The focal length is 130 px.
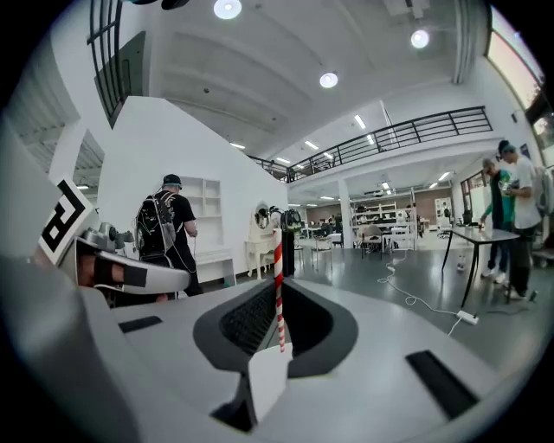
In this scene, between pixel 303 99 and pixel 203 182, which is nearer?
pixel 203 182

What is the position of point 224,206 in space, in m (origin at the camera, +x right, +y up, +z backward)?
(-1.071, 0.217, -2.461)

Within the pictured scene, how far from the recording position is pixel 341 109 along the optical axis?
4.038 metres

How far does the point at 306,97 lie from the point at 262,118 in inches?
94.93

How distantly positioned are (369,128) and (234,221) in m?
8.086

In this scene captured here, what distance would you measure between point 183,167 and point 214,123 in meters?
5.616

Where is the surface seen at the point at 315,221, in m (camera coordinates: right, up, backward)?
(2.574, -0.262, -9.061)

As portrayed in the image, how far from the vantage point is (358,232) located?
4.197 metres

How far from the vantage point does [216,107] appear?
15.152 feet

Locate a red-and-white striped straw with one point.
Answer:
[278, 291]

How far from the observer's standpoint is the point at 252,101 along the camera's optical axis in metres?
4.656

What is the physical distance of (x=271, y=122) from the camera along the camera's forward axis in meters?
6.129

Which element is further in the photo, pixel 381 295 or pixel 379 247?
pixel 379 247

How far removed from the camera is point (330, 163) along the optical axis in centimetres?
523.7

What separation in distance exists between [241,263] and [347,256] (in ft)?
9.710

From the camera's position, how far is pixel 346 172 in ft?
13.656

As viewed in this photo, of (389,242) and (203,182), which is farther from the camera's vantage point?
(389,242)

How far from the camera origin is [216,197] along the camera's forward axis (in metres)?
2.258
